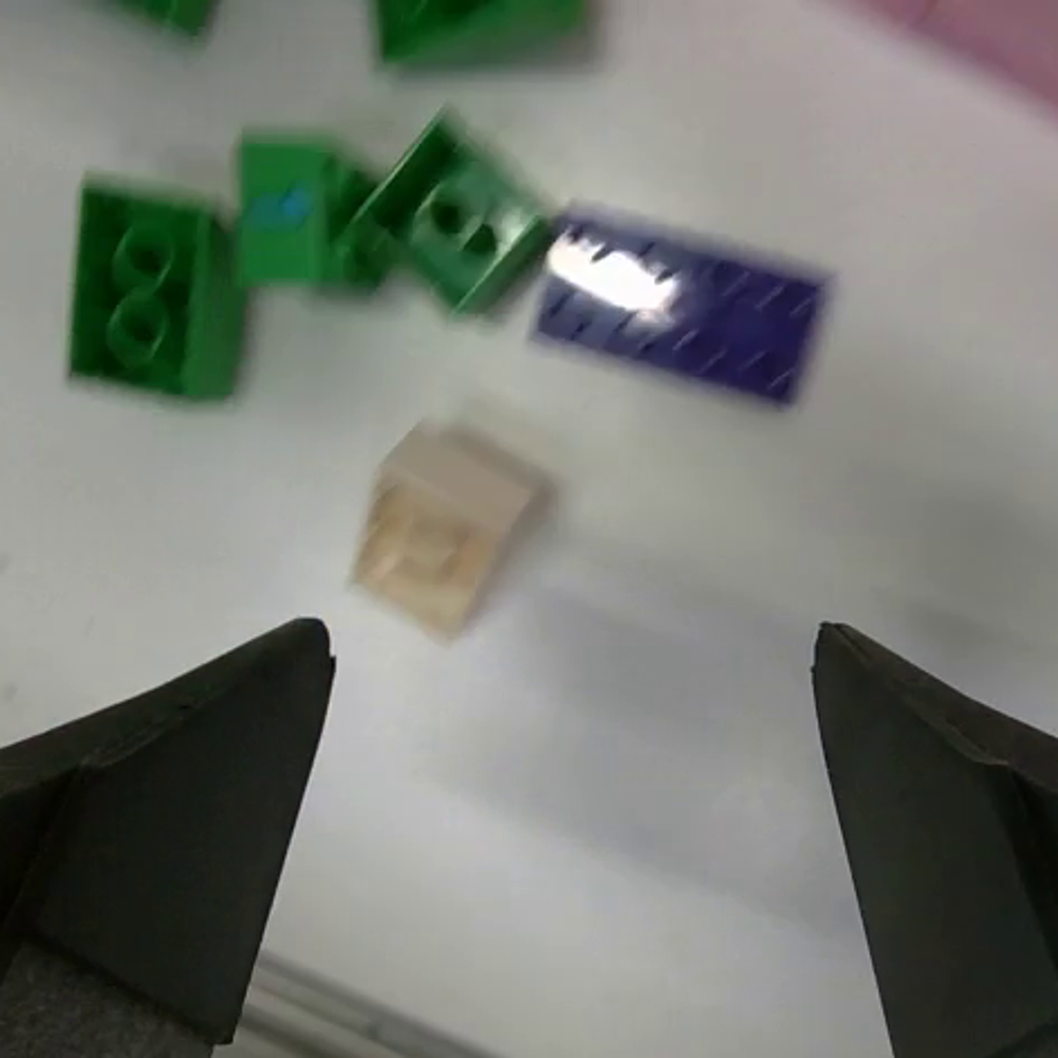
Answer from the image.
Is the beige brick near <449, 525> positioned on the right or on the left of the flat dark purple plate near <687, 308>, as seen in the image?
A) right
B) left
B

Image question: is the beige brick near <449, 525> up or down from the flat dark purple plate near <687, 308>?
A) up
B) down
B

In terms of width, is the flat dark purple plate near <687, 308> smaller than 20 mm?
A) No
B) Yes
A

